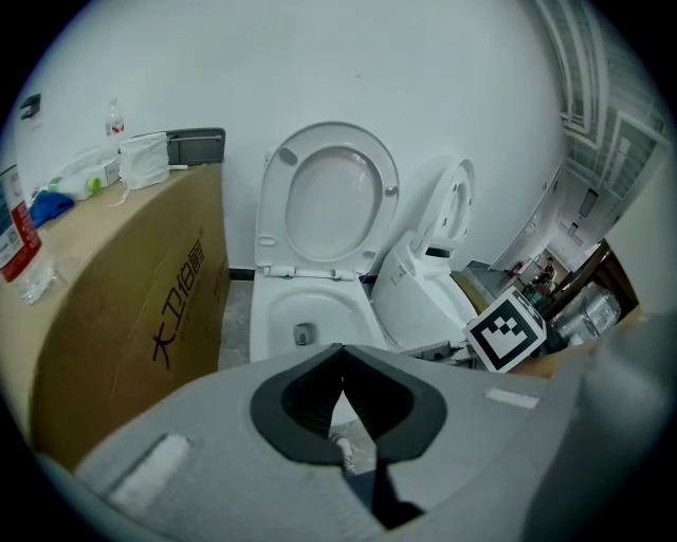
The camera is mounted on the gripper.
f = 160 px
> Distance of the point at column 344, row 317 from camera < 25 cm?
No
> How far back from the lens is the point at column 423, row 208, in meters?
0.833 m
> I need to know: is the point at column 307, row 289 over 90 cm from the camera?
No
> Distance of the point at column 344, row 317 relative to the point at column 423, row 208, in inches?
29.8 in
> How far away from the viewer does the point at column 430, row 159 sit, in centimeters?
63.1 cm
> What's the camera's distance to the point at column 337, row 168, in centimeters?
32.8 cm
